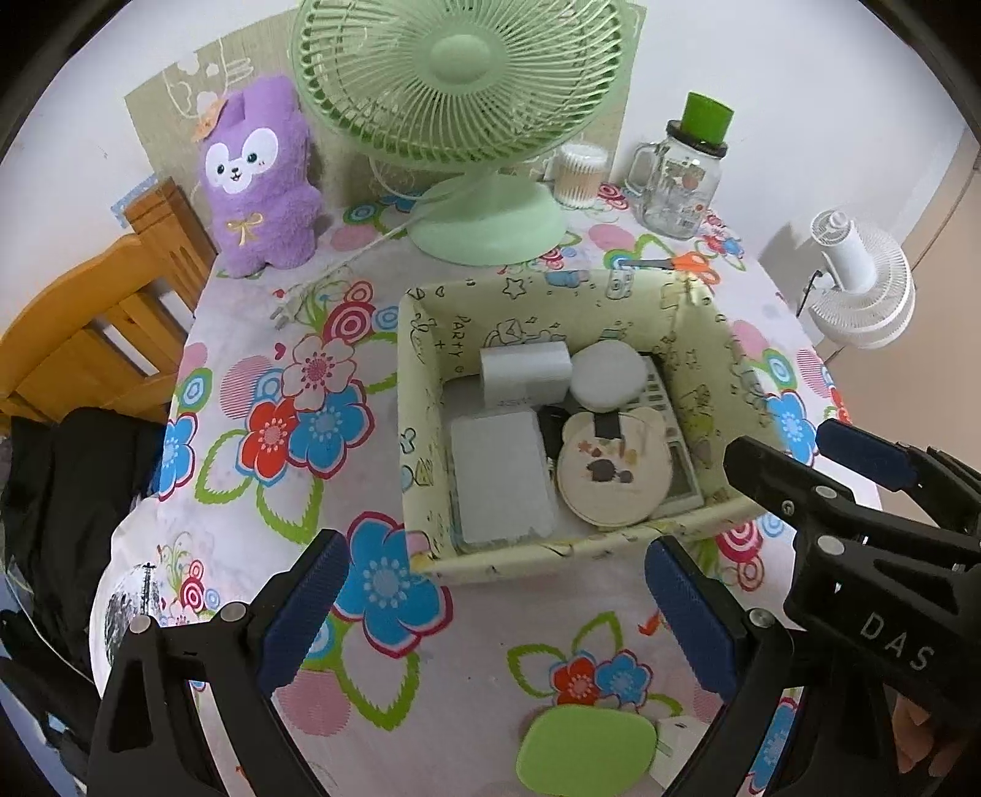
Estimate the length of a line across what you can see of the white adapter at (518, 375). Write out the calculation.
True size ≈ 5.6 cm
Edge pixels: (482, 380), (571, 370)
Size in pixels = √((571 - 482)² + (380 - 370)²) = 90 px
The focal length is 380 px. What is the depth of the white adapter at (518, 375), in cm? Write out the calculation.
Depth = focal length × true size / size in pixels = 380 × 5.6 / 90 = 23.6 cm
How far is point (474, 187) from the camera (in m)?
0.315
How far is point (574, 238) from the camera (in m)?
0.364
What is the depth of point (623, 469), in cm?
22.1
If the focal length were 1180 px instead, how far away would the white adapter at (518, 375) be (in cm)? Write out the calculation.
Depth = focal length × true size / size in pixels = 1180 × 5.6 / 90 = 73.4 cm
